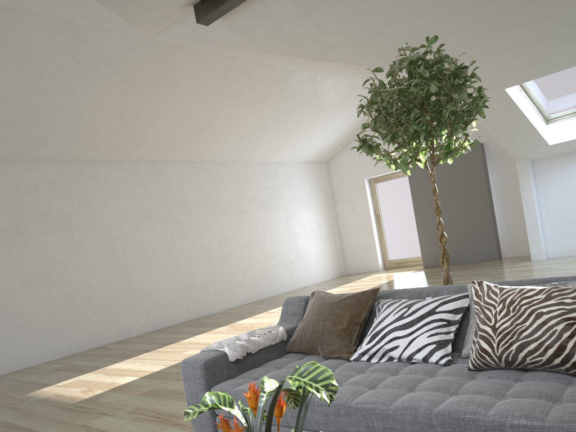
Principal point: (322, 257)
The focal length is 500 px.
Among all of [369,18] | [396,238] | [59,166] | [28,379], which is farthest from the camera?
[396,238]

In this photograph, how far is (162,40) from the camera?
19.4ft

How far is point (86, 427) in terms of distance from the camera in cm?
353

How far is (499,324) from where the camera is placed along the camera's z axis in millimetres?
1899

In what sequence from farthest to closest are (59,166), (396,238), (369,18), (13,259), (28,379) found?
1. (396,238)
2. (59,166)
3. (13,259)
4. (28,379)
5. (369,18)

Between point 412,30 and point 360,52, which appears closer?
point 412,30

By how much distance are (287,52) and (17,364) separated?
5304 millimetres

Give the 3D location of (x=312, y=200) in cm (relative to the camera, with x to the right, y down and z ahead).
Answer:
(-23, -131, 1149)

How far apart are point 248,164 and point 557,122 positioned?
566 cm

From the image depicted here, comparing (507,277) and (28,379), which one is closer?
(28,379)

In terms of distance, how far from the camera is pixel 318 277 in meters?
11.4

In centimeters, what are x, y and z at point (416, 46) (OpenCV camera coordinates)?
(108, -242, 573)

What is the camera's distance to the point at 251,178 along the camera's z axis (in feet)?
33.2

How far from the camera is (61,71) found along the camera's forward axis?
5735mm

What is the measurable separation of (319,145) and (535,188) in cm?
467

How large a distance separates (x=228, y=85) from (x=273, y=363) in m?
5.80

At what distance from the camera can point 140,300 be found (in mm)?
7973

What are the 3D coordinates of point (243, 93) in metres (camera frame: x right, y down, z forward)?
(-1.24, -2.56, 7.81)

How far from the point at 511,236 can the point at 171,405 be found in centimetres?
769

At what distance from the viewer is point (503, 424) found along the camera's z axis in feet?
4.95

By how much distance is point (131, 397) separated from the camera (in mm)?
4110

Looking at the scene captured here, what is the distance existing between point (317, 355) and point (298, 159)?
29.2ft

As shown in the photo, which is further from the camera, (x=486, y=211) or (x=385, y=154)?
(x=486, y=211)
